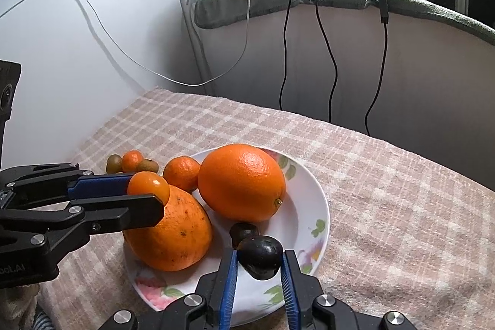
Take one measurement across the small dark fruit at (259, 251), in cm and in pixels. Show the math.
Actual span ≈ 2.4 cm
Endpoints: (259, 235), (259, 280)
Span in the image = 280 − 235 = 45 px
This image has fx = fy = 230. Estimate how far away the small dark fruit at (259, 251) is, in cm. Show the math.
Depth = focal length × actual span / span in the image = 230 × 2.4 / 45 = 12.3 cm
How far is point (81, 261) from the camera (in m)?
0.208
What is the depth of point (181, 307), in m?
0.073
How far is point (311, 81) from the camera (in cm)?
40.6
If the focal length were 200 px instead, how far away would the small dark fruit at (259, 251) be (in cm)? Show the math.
Depth = focal length × actual span / span in the image = 200 × 2.4 / 45 = 10.7 cm
